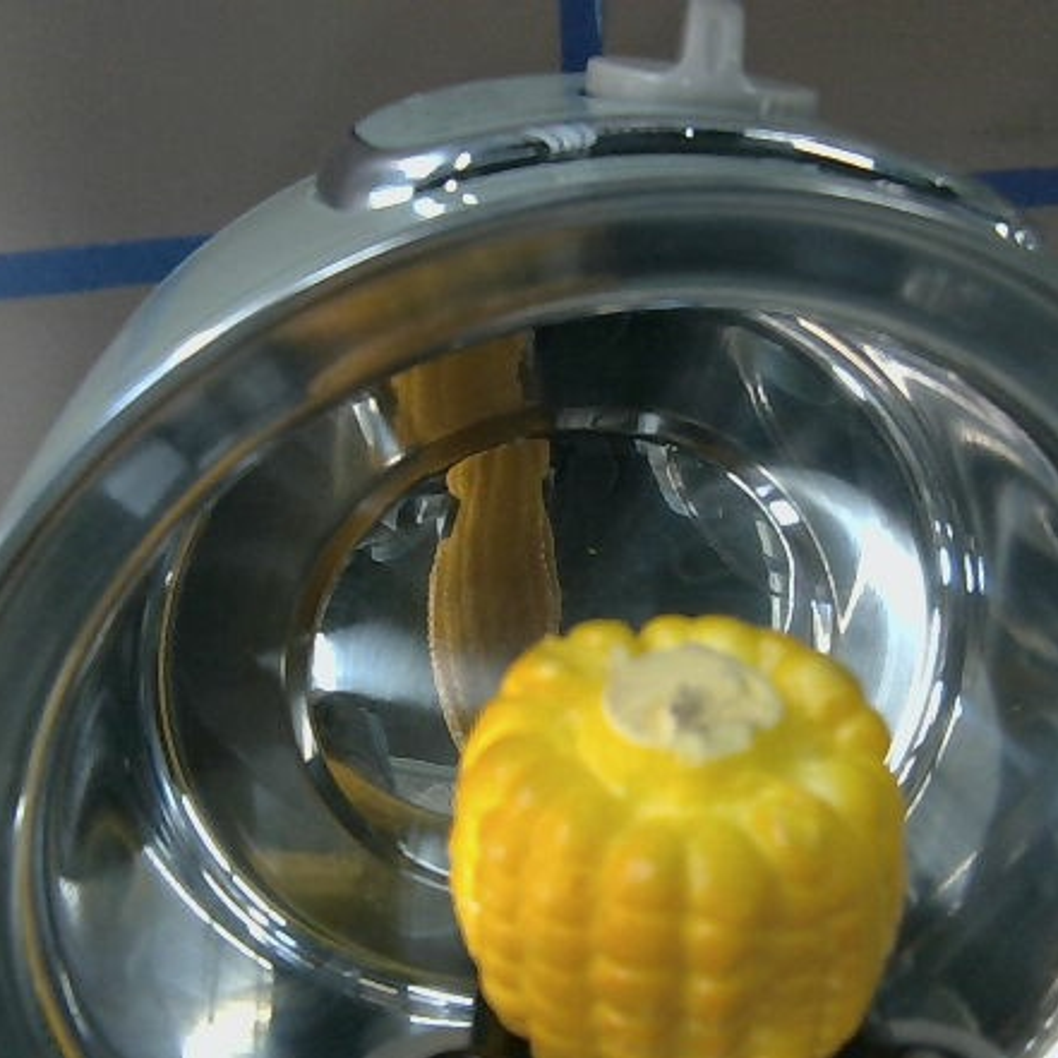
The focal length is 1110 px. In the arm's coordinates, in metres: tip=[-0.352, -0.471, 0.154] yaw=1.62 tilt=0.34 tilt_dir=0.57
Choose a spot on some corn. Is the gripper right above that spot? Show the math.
Corn: at (677, 826)
Going straight down, the gripper lands at: (540, 641)
Offset right in the picture ≈ -0.008 m, ignoring height (the point only appears right of the landing spot because of the viewpoint)
Offset up in the picture ≈ 0.053 m, ignoring height (the point only appears below the landing spot because of the viewpoint)
Picture right, in the arm's axes = (cos(yaw), sin(yaw)) = (cos(1.62), sin(1.62)) = (-0.049, 0.999)
Picture up, in the arm's axes = (-sin(yaw), cos(yaw)) = (-0.999, -0.049)
Move = offset right * picture right + offset up * picture up = -0.008 * (-0.049, 0.999) + 0.053 * (-0.999, -0.049) = (-0.053, -0.011) m
Goal = tip + move = (-0.352, -0.471) + (-0.053, -0.011) = (-0.405, -0.482) m
Distance to move = sqrt((-0.053)^2 + (-0.011)^2) = 0.054 m
Lined up (within 0.02 m)? 0.054 >= 0.02, so no
